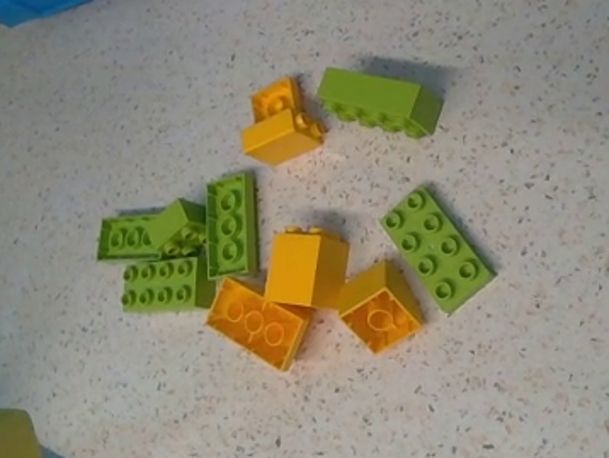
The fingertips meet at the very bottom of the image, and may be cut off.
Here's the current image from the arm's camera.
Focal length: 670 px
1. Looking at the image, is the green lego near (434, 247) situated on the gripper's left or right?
right
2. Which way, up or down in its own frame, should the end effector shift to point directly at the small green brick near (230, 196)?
down
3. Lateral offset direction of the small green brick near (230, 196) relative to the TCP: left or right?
left
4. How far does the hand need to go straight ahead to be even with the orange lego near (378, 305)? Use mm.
215 mm
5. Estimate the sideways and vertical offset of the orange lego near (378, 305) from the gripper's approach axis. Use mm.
right by 9 mm, down by 132 mm
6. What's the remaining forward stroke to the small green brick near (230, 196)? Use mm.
314 mm
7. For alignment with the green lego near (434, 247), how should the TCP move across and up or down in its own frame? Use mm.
right by 38 mm, down by 107 mm
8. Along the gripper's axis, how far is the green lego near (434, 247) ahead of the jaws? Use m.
0.232 m
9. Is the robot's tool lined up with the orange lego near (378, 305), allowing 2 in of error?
no
